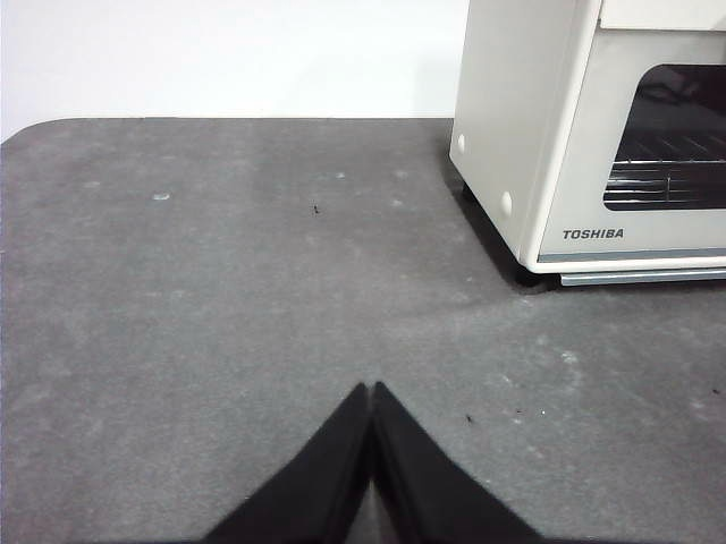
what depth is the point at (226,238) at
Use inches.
~16.5 in
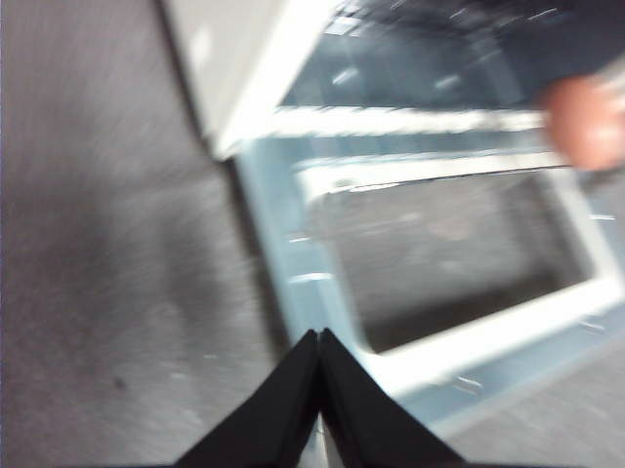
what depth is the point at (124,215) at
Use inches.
~9.0 in
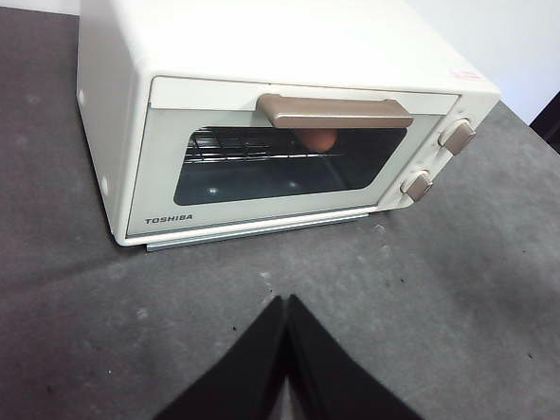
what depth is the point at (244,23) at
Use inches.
~13.0 in
